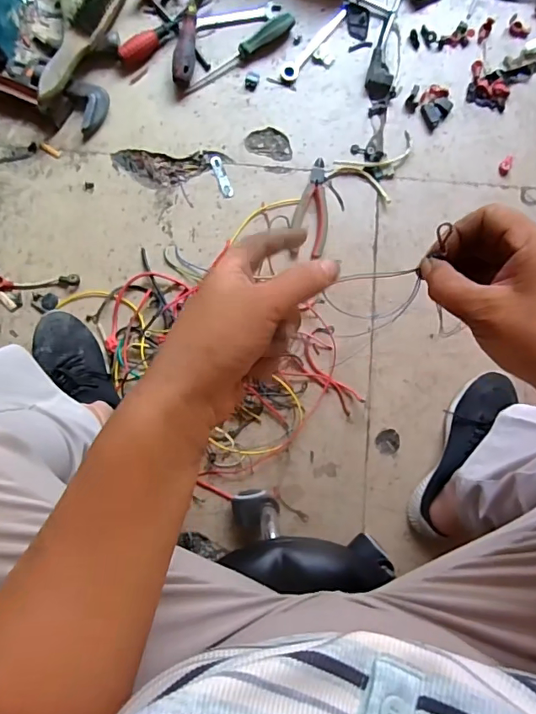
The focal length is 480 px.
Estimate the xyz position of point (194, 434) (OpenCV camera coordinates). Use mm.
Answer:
(-41, 44, 270)

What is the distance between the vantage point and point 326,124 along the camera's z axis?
29.10 inches

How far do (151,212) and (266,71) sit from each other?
0.282 metres

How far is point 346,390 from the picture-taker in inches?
27.59

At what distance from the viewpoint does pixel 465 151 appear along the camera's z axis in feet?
2.446

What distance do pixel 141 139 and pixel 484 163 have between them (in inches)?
20.69

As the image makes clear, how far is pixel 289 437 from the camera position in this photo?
2.284 feet

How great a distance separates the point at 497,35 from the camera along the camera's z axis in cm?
75.8

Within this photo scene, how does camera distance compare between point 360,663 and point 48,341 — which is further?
point 48,341

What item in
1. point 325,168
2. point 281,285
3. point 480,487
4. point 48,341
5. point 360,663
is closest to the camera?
point 360,663

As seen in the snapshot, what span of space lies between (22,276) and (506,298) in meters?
0.657

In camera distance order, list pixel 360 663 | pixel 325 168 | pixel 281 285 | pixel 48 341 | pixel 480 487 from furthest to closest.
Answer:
pixel 325 168, pixel 48 341, pixel 480 487, pixel 281 285, pixel 360 663

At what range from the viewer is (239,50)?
2.402 feet

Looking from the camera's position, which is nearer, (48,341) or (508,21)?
(48,341)

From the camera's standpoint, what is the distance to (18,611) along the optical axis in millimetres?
238

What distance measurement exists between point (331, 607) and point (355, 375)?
1.225 ft

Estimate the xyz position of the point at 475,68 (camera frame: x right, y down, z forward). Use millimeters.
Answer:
(324, -450, 752)

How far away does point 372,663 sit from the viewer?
20.7cm

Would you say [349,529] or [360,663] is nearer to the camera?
[360,663]

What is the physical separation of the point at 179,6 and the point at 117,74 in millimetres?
149

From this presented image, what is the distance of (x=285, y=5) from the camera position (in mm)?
749

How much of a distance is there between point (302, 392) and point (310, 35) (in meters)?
0.554

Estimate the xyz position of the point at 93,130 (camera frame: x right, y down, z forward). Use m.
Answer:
(-0.258, -0.336, 0.714)
